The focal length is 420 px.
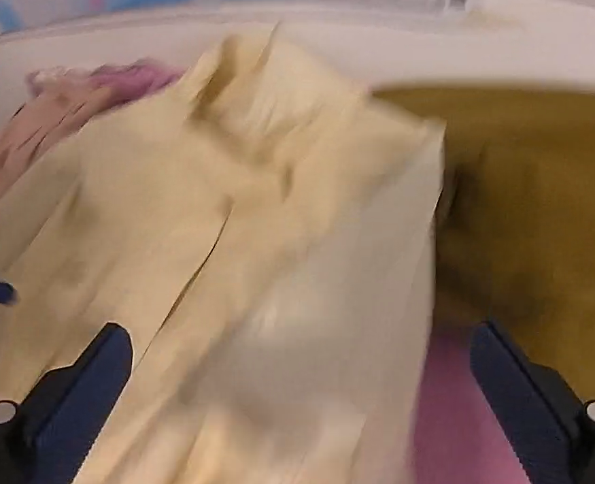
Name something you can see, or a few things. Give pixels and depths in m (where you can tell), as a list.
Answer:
- peach garment [24,141]: 0.437 m
- pale yellow shirt [269,284]

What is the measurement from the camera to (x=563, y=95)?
247mm

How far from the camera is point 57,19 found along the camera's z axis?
0.473 m

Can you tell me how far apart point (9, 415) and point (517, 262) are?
25.3 centimetres

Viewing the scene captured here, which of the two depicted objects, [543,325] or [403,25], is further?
[403,25]

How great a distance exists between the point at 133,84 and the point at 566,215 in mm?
490

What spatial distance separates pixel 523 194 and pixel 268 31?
0.255m

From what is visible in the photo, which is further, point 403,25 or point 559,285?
point 403,25

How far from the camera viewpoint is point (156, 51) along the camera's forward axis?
0.443 meters

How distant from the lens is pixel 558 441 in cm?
6.5

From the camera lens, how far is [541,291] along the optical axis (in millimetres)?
217

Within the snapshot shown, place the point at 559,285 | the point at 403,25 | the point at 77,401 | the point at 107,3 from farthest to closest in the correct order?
the point at 107,3, the point at 403,25, the point at 559,285, the point at 77,401

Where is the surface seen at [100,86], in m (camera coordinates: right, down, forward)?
(-0.271, -0.209, 0.500)

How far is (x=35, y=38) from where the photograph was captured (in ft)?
1.749

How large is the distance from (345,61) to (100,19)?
338mm

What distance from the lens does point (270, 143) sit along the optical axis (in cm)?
31.5

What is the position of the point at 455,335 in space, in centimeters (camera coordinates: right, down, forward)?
(10.7, 6.6, 26.8)

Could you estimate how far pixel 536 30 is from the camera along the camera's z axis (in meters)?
0.221
